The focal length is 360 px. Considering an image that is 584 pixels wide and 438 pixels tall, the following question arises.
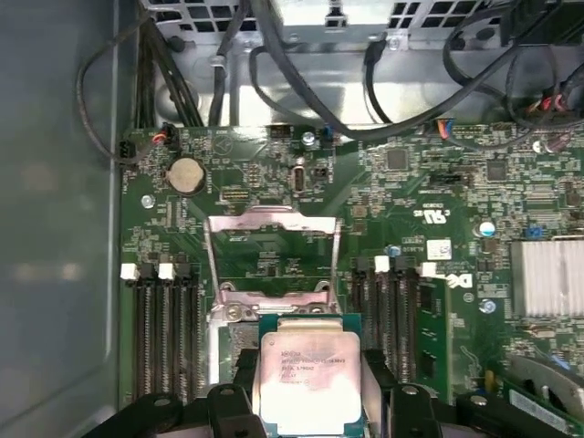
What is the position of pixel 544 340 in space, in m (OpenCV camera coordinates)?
(0.144, 0.067, 0.202)

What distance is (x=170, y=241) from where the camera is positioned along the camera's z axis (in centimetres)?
21.0

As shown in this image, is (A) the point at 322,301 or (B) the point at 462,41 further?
(B) the point at 462,41

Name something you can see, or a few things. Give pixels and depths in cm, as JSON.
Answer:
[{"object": "cpu cover", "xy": [275, 220], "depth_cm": 20.7}, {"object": "green motherboard", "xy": [411, 202], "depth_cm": 21.0}, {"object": "chip", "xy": [306, 374], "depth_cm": 15.4}]

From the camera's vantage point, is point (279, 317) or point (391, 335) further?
point (391, 335)

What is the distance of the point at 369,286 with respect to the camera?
20.3 cm

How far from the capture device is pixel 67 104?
6.57 inches

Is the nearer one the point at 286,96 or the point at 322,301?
the point at 322,301

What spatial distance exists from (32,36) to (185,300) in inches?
5.55

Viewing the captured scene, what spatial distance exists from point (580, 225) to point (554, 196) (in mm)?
22

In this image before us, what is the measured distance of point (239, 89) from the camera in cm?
23.1

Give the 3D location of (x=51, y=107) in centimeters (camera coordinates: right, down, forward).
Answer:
(-10.4, -5.0, 15.6)

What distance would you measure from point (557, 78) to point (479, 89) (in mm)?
40

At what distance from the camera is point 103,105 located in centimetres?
19.9

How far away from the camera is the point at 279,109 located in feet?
0.748

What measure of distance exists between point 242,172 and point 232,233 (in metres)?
0.036

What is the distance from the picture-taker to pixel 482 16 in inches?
8.00

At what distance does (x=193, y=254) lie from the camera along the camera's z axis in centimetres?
20.9
